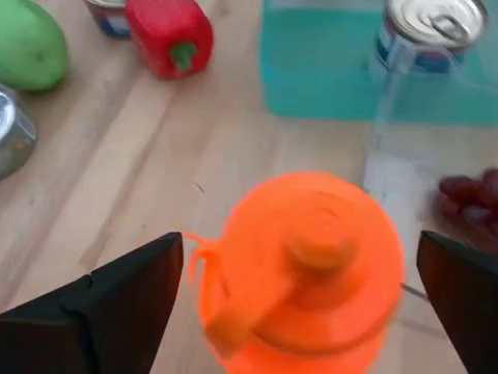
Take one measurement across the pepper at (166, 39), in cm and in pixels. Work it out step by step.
True size ≈ 7.4 cm
Edge pixels: (134, 39), (213, 39)
Size in pixels = 213 - 134 = 79 px
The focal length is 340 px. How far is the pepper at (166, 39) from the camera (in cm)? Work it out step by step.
Depth = focal length × true size / size in pixels = 340 × 7.4 / 79 = 31.8 cm
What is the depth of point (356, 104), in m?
0.307
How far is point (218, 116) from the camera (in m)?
0.326
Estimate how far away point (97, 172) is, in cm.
29.4
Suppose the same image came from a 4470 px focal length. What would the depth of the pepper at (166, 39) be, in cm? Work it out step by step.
Depth = focal length × true size / size in pixels = 4470 × 7.4 / 79 = 418.7 cm
